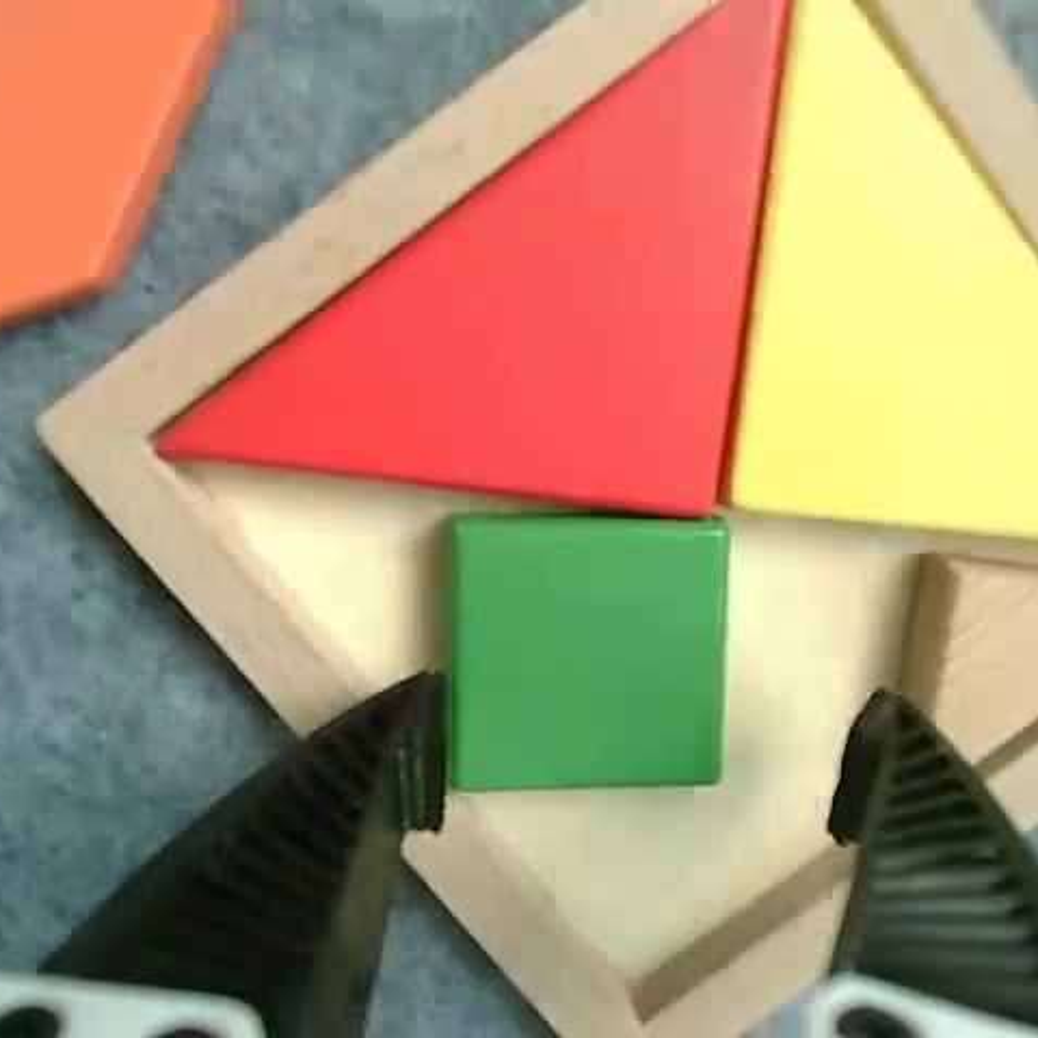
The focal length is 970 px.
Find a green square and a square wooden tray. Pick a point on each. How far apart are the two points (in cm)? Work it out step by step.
Green square: at (589, 647), depth ≈ 13.0 cm
Square wooden tray: at (122, 448), depth ≈ 12.3 cm
Difference across the image ≈ 6.5 cm
Depth difference = 13.0 - 12.3 = 0.7 cm
Distance = √(difference across the image² + depth difference²) = √(6.5² + 0.7²) = 6.5 cm
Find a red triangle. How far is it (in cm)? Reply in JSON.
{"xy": [530, 303], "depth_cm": 12.4}
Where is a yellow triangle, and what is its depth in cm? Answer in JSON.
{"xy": [933, 327], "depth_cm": 12.9}
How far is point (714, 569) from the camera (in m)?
0.13
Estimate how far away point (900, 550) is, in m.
0.14
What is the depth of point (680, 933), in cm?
14.2
